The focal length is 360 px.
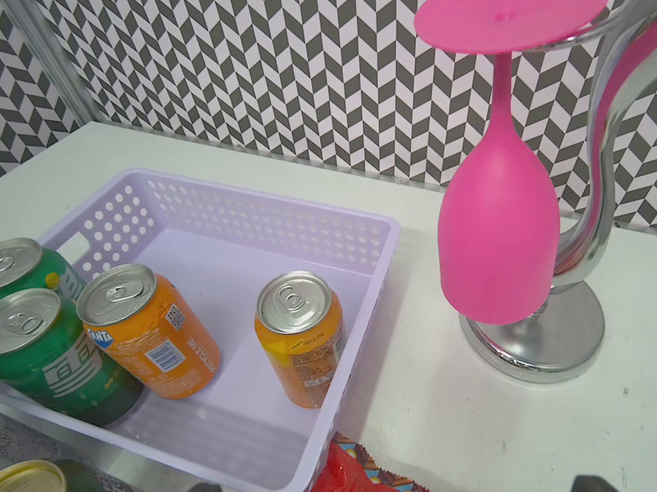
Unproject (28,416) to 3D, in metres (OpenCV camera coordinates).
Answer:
(-0.269, 0.146, 0.345)

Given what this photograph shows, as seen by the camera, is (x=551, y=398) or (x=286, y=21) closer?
(x=551, y=398)

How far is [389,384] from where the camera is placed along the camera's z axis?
32.7 cm

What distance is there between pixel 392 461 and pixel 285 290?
6.33 inches

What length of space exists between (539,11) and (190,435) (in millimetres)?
353

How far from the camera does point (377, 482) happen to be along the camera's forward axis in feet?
0.80

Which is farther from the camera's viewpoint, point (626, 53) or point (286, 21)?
point (286, 21)

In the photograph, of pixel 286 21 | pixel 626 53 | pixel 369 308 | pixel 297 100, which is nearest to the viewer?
pixel 626 53

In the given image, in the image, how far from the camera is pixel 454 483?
0.27 metres

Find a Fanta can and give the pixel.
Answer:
(150, 335)

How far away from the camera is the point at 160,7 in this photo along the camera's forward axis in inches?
21.40

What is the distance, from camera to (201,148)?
24.01 inches

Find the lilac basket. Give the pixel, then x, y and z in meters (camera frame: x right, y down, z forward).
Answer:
[257,201], at (-0.072, -0.042, 0.401)

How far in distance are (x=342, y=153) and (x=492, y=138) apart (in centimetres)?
38.8

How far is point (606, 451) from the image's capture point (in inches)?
10.49

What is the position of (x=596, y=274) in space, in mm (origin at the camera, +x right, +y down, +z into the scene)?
(317, 30, 392)

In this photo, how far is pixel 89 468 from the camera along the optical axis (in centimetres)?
21.7

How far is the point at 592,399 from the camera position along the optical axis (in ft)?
0.97

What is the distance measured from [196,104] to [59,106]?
0.31 meters
